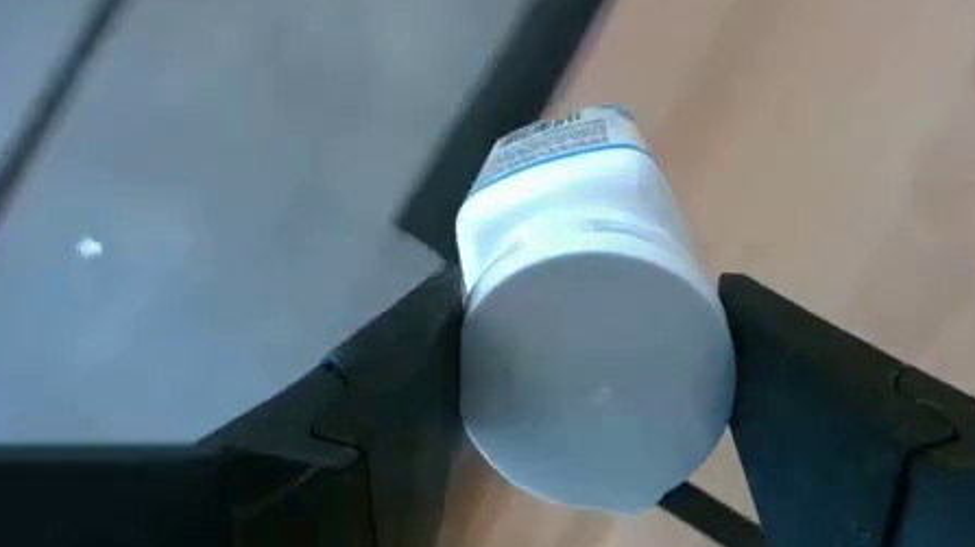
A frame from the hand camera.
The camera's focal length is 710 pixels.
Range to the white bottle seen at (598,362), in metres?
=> 0.095
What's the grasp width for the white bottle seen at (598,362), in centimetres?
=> 3.3
